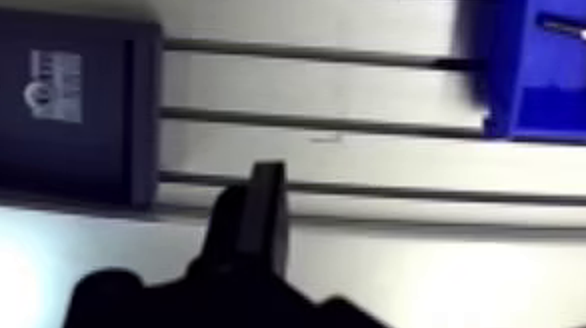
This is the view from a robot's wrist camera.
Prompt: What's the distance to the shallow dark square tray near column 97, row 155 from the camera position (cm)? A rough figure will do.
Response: Roughly 53 cm.

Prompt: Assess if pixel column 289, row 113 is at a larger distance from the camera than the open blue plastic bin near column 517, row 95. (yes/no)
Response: yes

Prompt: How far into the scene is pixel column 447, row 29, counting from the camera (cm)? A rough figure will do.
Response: 49 cm.

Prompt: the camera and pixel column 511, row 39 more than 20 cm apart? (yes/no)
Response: yes

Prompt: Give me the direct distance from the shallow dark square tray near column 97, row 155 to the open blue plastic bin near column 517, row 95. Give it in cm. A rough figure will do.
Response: Best guess: 29 cm.

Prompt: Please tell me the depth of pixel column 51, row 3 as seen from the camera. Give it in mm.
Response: 491 mm from the camera.

